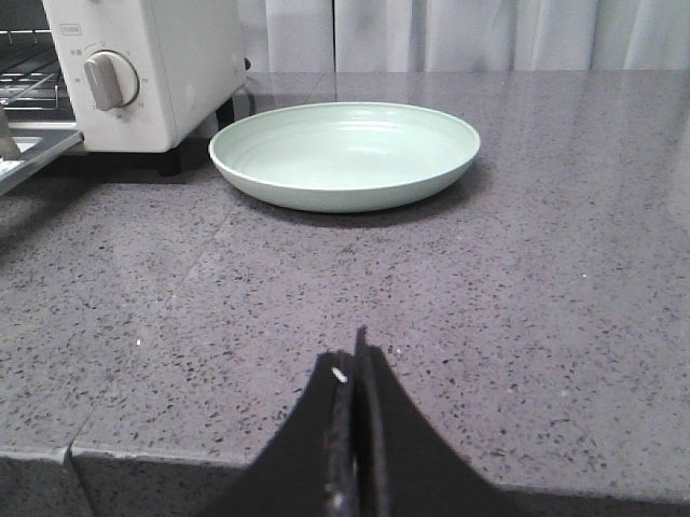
Q: Tell me the distance between pixel (474, 367) and pixel (625, 298). Give it in centimeters.
A: 9.3 centimetres.
Q: Of pixel (439, 140) and pixel (222, 316), which has the smaller depth?
A: Pixel (222, 316).
Q: Which of pixel (474, 367) and pixel (498, 37) is the camera farther from?
A: Pixel (498, 37).
Q: What's the camera depth reading for pixel (650, 29) in centimeters?
A: 66.5 centimetres.
